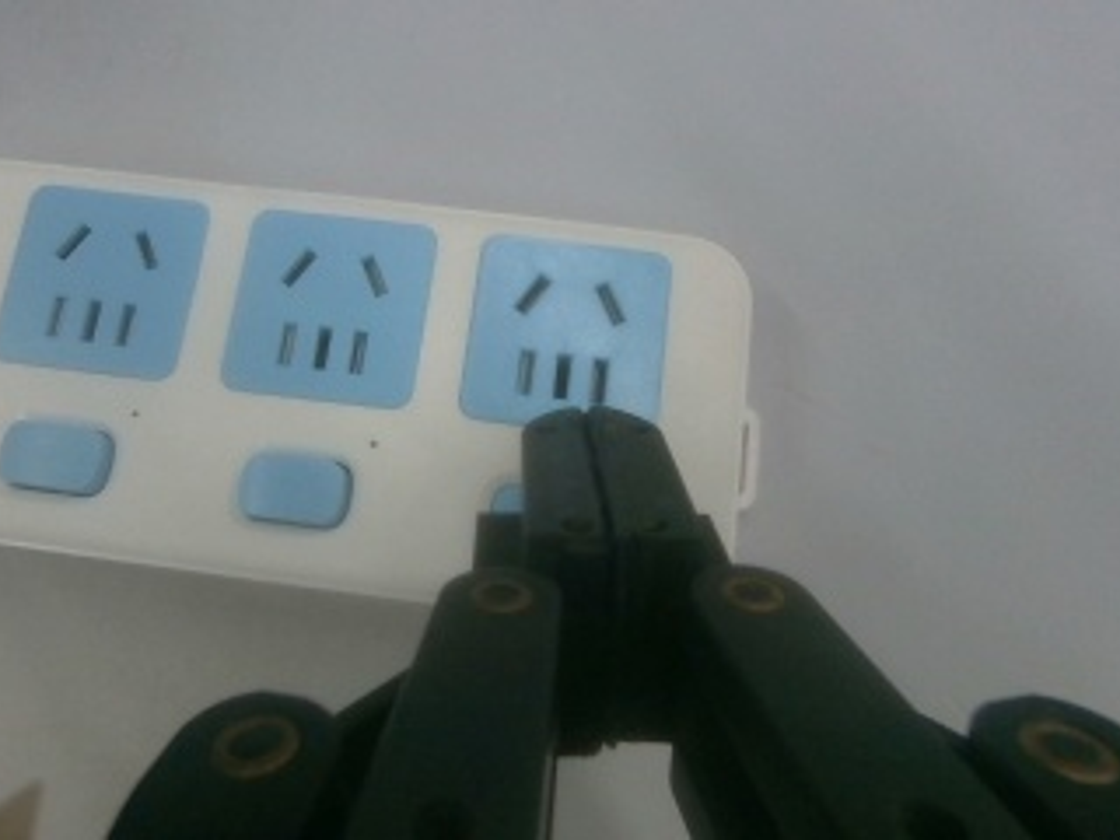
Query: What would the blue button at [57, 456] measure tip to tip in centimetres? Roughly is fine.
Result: 2cm
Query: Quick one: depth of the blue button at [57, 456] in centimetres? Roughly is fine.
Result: 13cm
